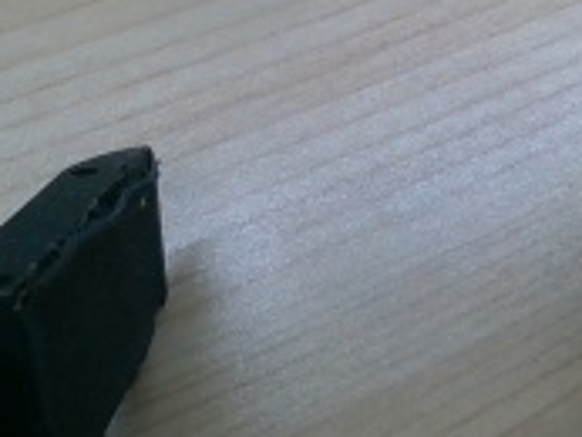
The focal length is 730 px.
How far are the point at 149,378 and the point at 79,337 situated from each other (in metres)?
0.03

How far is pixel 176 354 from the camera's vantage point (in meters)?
0.11

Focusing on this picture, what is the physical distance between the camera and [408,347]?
10.4 centimetres

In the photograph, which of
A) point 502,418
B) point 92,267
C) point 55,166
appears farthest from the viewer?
point 55,166

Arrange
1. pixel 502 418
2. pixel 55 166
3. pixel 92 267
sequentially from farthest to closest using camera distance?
pixel 55 166, pixel 502 418, pixel 92 267

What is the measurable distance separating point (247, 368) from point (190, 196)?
28mm

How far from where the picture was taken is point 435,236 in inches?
4.32

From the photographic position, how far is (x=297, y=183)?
11.5cm

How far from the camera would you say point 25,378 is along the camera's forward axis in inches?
2.63

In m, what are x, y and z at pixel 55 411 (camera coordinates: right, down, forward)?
(-0.021, 0.017, 0.070)

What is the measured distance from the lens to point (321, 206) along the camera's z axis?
0.372 ft

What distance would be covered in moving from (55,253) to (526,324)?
0.215ft

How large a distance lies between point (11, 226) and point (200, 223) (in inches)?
1.62

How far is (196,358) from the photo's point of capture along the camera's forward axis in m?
0.11

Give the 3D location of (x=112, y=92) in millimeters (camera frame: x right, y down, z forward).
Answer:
(-30, -21, 125)

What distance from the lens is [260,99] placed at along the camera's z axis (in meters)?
0.12

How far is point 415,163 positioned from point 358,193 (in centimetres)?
1.1

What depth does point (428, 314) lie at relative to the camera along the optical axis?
10.5 cm

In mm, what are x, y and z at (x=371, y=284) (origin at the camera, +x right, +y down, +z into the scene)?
(12, 9, 108)

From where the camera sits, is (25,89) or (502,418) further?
(25,89)

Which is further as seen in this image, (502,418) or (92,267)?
(502,418)

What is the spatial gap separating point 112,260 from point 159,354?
3.0 cm
